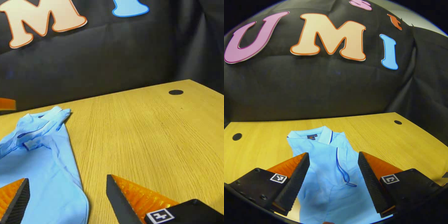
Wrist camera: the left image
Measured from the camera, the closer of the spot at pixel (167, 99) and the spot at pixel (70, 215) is the spot at pixel (70, 215).
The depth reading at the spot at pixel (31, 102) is 67 centimetres.
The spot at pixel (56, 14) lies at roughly 52 centimetres from the camera.
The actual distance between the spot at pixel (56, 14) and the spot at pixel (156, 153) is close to 67 centimetres.
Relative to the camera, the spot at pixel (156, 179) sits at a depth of 21 centimetres.
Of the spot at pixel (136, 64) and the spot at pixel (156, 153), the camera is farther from the spot at pixel (136, 64).
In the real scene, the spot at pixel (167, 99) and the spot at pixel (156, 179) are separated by 35 centimetres, point to point.
